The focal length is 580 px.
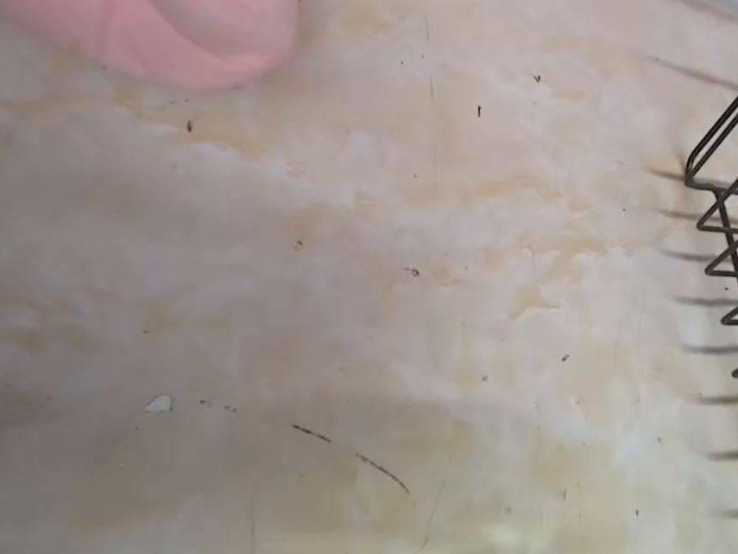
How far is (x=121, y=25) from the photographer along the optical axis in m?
0.222

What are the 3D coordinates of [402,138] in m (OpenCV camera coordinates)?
(0.018, -0.060, 0.281)

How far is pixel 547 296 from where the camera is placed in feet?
0.866

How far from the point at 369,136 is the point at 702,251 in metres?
0.191

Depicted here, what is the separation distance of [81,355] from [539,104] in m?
0.229

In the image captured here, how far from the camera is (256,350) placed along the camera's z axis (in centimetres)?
23.2

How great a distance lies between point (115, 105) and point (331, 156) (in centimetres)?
7.7

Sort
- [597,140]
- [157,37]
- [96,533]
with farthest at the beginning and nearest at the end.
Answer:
[597,140] → [157,37] → [96,533]

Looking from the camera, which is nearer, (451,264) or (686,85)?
(451,264)

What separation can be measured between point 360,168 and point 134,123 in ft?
0.271

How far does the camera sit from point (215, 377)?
226 millimetres

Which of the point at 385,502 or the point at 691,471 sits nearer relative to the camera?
the point at 385,502

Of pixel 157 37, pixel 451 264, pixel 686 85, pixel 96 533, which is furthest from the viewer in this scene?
pixel 686 85

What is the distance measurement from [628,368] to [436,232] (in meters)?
0.110

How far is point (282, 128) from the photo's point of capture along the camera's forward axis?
0.883 ft

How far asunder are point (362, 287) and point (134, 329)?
0.077 m

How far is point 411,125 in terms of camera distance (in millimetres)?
284

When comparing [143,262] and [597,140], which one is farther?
[597,140]

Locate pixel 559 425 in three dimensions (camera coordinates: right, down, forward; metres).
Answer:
(0.082, 0.061, 0.240)

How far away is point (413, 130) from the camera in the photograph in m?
0.283

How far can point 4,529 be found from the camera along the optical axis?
20.1 centimetres

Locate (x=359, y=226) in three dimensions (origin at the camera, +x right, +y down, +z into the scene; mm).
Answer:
(-1, -20, 258)

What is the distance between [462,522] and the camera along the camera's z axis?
220 millimetres
